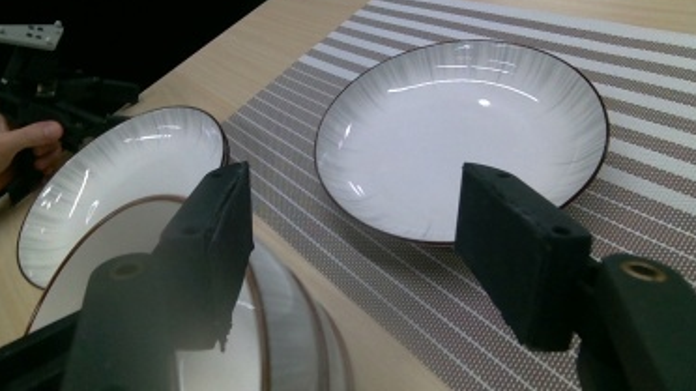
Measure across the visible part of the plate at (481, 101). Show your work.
True span ≈ 17.7 cm
Edges: (323, 182), (596, 91)
Apparent span = sqrt((596 - 323)^2 + (182 - 91)^2) = 288 px
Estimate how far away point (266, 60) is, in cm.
45.7
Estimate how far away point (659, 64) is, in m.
0.28
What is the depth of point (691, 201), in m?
0.22
